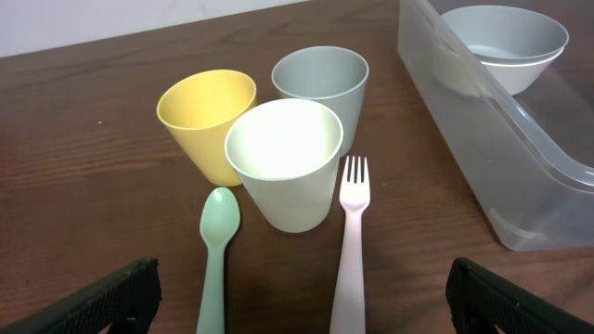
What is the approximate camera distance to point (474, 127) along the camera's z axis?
216mm

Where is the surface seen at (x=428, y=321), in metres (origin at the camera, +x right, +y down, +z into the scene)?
(0.083, 0.099, 0.192)

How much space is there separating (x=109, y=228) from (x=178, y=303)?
0.347 feet

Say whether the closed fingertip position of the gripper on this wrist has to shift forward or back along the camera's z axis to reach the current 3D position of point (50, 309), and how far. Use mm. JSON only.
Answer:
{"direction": "back", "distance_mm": 31}

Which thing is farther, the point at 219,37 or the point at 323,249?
the point at 219,37

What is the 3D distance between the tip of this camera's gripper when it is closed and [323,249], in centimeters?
14.1

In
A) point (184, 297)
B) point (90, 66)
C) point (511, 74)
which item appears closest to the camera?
point (184, 297)

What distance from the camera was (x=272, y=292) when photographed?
21.4 centimetres

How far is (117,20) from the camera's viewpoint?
0.525m

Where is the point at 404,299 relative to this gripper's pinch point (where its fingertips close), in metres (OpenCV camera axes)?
(0.072, 0.055, 0.107)

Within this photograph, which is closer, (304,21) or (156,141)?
(156,141)

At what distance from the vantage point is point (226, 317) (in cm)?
20.7

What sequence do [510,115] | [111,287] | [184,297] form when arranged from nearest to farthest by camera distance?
[111,287] → [510,115] → [184,297]

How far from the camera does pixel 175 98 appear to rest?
0.251 meters

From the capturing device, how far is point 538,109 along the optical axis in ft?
0.996

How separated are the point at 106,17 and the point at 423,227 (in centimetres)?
60.1

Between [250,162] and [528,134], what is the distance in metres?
0.173

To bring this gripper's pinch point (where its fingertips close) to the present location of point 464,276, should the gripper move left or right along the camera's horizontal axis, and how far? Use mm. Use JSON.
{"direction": "right", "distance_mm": 46}

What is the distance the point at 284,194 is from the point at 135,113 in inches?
11.29

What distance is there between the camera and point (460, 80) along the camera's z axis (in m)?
0.221

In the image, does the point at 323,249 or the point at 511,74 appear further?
the point at 511,74

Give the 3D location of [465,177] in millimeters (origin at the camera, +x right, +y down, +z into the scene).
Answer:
(143, 9, 257)

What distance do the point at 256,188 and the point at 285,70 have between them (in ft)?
0.404

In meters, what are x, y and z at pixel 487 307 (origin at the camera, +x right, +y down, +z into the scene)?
(0.045, 0.033, 0.071)

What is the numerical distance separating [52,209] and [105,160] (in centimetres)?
6.8

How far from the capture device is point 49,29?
515 millimetres

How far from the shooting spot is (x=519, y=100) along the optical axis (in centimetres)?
31.5
